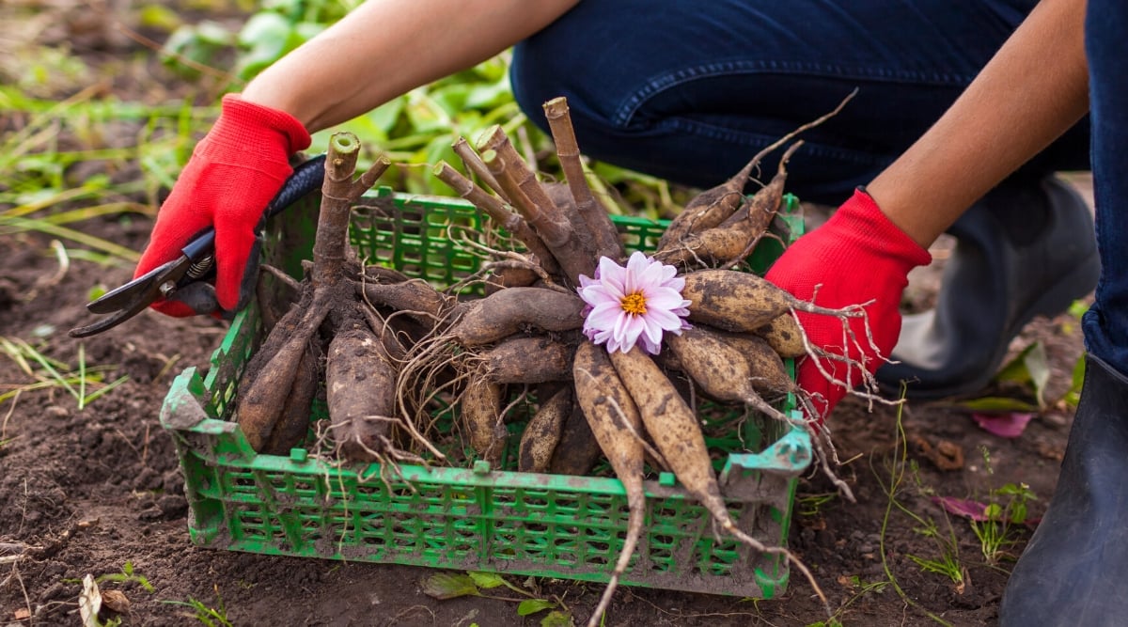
For the red glove at pixel (845, 282), the width is 9.8 centimeters.
The estimate for the length of the green plastic crate is 42.8 centimeters.
At full length, the pruning shears measures close to 21.7 centimeters.
In this image, the depth of the green plastic crate is roughly 105.3 centimeters.
To grasp the gray rubber boot at pixel (994, 287), the gripper must open about 10.3 centimeters.
